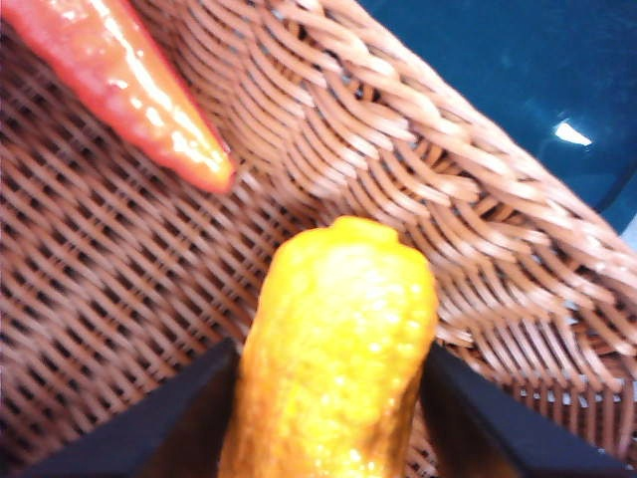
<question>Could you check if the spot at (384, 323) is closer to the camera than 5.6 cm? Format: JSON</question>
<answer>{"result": false}</answer>
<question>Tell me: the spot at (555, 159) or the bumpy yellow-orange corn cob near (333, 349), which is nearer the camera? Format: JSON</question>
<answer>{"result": "bumpy yellow-orange corn cob near (333, 349)"}</answer>
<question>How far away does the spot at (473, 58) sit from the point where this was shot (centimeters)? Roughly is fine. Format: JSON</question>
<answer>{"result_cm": 17}</answer>
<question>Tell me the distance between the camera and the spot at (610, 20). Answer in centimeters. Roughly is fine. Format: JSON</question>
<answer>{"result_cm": 18}</answer>
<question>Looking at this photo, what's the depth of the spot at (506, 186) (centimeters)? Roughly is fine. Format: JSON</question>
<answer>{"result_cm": 10}</answer>
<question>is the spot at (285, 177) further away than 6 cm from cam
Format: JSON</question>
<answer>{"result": true}</answer>
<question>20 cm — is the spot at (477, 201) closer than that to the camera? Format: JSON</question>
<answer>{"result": true}</answer>
